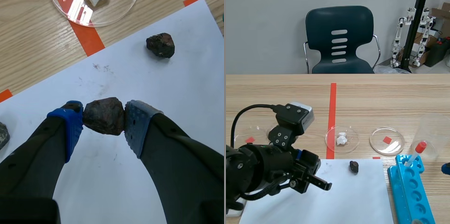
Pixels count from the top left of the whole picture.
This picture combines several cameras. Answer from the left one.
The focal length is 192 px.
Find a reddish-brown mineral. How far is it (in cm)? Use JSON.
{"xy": [104, 115], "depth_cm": 13.2}
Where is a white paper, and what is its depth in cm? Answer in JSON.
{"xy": [183, 102], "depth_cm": 19.4}
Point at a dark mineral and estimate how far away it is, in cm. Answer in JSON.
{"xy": [160, 44], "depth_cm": 17.3}
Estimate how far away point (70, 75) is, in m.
0.187
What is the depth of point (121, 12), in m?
0.193
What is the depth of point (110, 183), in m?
0.187
